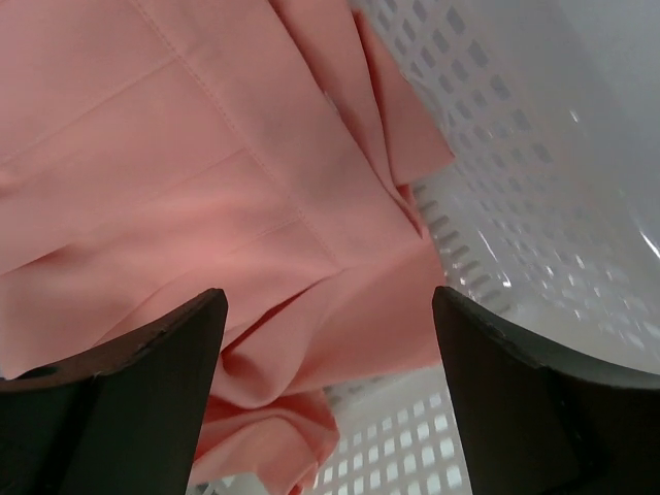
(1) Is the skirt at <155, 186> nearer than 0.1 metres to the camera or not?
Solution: no
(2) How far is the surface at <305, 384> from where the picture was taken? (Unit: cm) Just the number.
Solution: 21.9
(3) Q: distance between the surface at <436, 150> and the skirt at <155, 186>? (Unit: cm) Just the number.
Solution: 12.9
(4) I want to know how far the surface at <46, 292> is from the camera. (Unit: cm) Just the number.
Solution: 19.1
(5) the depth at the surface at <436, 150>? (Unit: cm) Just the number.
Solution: 18.0
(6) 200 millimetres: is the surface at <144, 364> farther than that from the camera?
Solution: no
